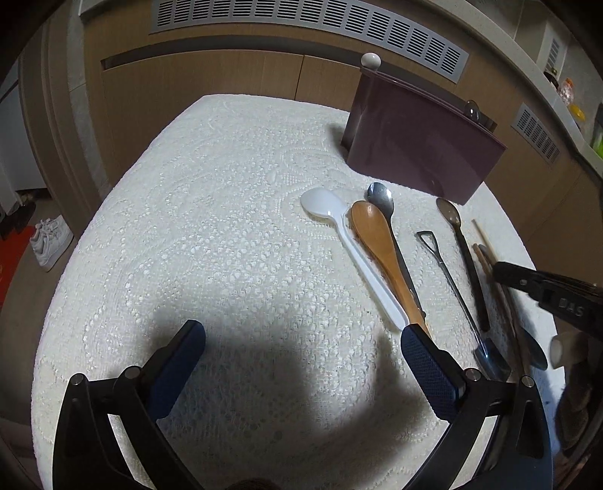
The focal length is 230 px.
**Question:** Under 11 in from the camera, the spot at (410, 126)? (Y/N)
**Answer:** Y

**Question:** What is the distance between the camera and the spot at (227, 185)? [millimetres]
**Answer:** 176 mm

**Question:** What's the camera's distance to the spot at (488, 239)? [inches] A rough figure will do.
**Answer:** 9 in

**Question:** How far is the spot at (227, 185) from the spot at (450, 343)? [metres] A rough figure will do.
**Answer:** 0.21 m

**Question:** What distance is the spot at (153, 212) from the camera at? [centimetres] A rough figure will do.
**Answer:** 15 cm

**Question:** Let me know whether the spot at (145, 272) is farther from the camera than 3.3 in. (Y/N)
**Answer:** Y

